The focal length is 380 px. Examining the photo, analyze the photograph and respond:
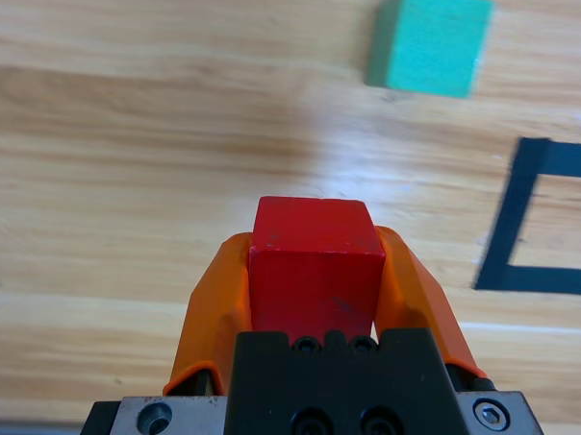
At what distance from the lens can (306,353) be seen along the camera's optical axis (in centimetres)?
7.5

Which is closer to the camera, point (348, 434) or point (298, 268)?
point (348, 434)

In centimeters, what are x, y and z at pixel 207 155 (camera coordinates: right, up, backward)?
(-4.8, 3.6, -21.8)

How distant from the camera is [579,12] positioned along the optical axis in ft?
0.660

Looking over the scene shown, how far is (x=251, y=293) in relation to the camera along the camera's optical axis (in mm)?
121

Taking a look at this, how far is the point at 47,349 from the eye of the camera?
0.259 meters

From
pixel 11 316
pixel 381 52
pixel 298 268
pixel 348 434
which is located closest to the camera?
pixel 348 434

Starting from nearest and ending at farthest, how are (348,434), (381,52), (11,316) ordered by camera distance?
(348,434)
(381,52)
(11,316)

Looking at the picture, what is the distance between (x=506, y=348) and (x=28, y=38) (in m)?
0.360

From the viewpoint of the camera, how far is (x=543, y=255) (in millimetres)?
251

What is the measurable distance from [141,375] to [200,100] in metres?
0.199

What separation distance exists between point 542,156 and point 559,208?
1.54 inches

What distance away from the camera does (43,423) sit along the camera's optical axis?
28.2cm

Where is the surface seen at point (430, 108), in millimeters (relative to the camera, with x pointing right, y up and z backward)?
(79, 62, -215)

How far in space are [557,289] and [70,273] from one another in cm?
32.7

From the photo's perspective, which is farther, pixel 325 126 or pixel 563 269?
pixel 563 269

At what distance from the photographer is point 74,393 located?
0.273 m

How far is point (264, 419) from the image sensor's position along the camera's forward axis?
6.3 centimetres

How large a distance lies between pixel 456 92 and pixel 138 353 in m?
0.256

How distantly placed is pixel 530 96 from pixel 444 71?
81 millimetres

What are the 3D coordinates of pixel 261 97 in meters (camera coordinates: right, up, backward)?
(-0.016, 0.066, -0.209)

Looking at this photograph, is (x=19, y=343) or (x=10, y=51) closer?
(x=10, y=51)

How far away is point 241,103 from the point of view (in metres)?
0.209
